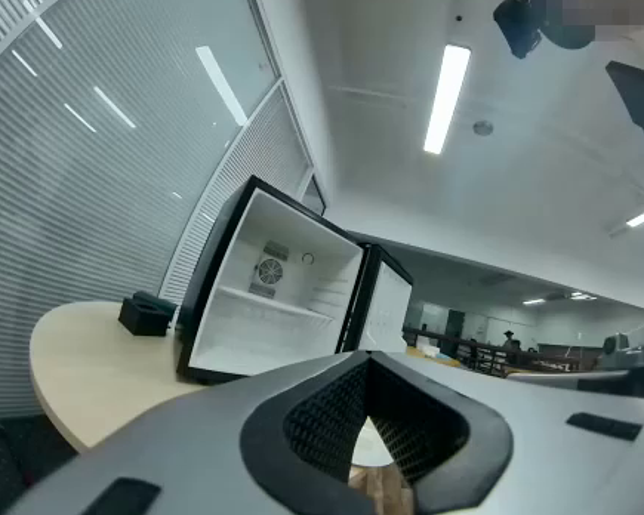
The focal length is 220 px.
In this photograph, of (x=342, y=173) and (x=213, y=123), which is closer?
(x=213, y=123)

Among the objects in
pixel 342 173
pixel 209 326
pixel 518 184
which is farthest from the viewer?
pixel 342 173

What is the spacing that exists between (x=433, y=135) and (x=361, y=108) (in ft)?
2.998

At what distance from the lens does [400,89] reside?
6.323 feet

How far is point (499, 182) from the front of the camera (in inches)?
89.26

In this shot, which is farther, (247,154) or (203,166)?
(247,154)

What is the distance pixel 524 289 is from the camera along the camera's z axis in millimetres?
3793

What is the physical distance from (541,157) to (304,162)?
9.181ft

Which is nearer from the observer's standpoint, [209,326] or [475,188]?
[209,326]

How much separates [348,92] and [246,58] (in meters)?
1.466

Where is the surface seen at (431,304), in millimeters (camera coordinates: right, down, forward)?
(2277, 1024, 4318)

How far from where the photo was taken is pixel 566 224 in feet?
7.134

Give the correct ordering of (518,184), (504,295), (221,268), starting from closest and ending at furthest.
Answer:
(221,268) < (518,184) < (504,295)

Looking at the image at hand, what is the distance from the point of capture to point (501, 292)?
3969 mm

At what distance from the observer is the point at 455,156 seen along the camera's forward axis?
228.1 cm

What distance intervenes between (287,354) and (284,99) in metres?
1.825

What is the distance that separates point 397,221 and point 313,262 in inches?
101.29

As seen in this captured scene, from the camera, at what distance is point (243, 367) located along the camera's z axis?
0.527 m

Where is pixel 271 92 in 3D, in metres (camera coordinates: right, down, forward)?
(-0.401, -1.157, 1.377)

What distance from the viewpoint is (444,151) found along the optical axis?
7.558 feet

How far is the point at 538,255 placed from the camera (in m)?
2.499

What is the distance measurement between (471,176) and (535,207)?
1160 millimetres

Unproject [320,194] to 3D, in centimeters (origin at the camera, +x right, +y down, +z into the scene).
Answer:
(-3.4, -85.9, 300.9)
